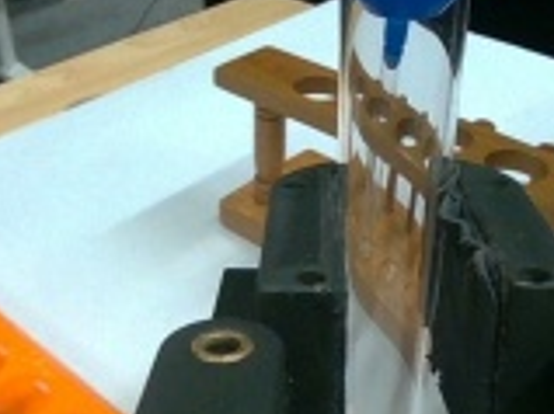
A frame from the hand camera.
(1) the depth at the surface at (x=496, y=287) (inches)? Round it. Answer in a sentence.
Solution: The estimated depth of the surface at (x=496, y=287) from the camera is 3 inches.
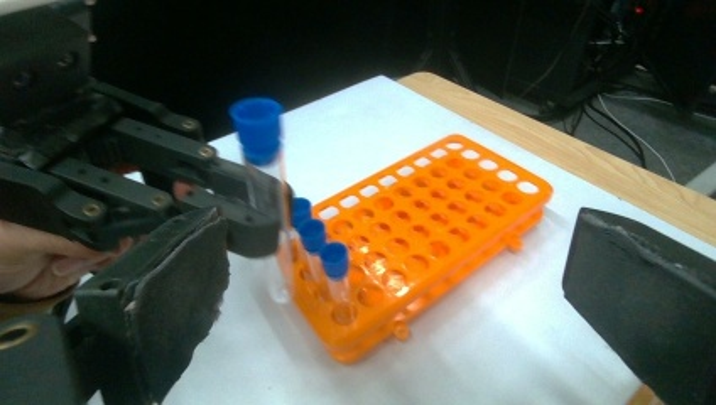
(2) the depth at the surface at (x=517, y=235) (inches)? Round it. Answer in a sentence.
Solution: The estimated depth of the surface at (x=517, y=235) from the camera is 13 inches.
